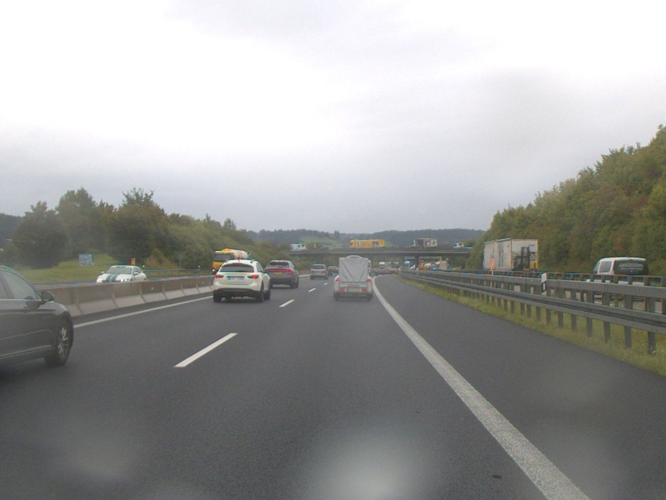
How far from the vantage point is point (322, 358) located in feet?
44.3

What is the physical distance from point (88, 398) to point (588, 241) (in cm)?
7419

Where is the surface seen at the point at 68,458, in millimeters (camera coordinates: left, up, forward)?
(2083, -1568, 6639)

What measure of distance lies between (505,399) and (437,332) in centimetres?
941

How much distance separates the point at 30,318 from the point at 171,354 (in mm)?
3054

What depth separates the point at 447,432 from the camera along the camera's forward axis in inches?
300

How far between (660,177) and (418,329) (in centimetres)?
5929

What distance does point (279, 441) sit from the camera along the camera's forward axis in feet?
23.7

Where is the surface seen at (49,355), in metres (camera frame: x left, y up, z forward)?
(3.93, -1.40, 11.71)

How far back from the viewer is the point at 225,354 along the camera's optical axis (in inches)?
554

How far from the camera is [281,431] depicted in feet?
25.1

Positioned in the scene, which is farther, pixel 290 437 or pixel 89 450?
pixel 290 437

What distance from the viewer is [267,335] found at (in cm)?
1771

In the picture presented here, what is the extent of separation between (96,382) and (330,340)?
21.9 feet

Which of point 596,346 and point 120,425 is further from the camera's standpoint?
point 596,346

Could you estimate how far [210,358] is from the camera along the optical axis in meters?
13.4

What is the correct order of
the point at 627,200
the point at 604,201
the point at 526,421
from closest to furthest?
the point at 526,421 → the point at 627,200 → the point at 604,201

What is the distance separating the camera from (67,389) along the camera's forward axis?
33.0ft

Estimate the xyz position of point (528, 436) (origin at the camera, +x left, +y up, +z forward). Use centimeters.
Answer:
(-176, -160, 744)

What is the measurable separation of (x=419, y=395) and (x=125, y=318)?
1480cm

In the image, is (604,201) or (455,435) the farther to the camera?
(604,201)

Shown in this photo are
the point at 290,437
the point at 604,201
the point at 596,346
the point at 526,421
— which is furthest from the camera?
the point at 604,201

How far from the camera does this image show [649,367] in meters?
12.9
